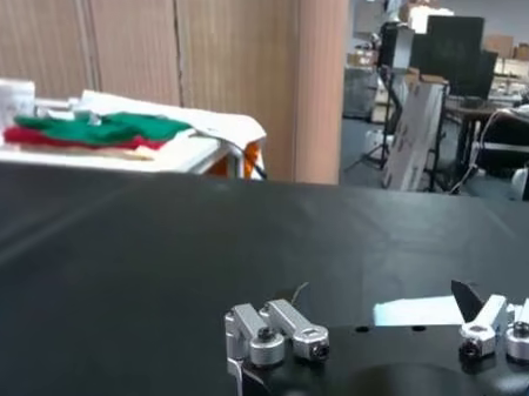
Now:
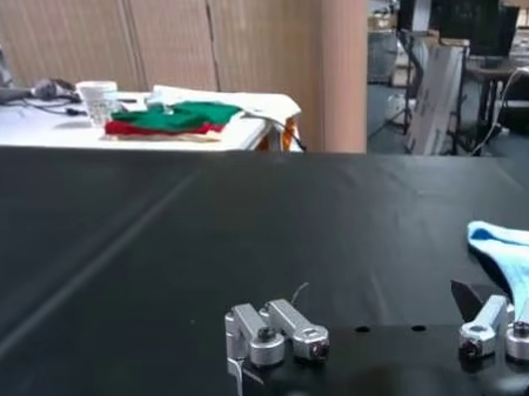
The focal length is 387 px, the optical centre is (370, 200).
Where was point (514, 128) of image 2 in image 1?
[490, 170]
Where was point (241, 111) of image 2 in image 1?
[191, 128]
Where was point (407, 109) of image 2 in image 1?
[384, 145]
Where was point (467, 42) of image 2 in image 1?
[447, 82]
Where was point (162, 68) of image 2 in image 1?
[121, 82]
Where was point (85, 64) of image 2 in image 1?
[33, 72]
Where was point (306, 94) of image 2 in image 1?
[278, 123]
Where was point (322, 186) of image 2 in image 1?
[267, 222]
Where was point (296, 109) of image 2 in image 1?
[261, 134]
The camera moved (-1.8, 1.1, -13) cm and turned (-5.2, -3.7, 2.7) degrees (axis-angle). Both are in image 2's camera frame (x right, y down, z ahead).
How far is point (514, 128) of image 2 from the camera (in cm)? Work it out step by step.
In image 1: (490, 170)
Lens distortion: small
With the camera's turn undone = (490, 170) rotated by (5.2, 3.7, -2.7) degrees = (517, 127)
Shift in x = 517 − 514 = 3 px, too small to triangulate
Estimated depth ≈ 394.7 cm
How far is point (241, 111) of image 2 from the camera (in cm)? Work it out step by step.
In image 1: (191, 128)
Lens distortion: small
With the camera's turn undone = (191, 128) rotated by (5.2, 3.7, -2.7) degrees = (213, 101)
Shift in x = 213 − 241 = -28 px
Pixels from centre = 213 − 370 = -157 px
Depth = (focal length × move right − pixels from centre × move ahead) ÷ shift = (387 × (-1.8) − (-157) × (-13)) ÷ (-28) = (-696.6 − 2041) ÷ (-28) = -2737.6 ÷ (-28) = 97.8 cm
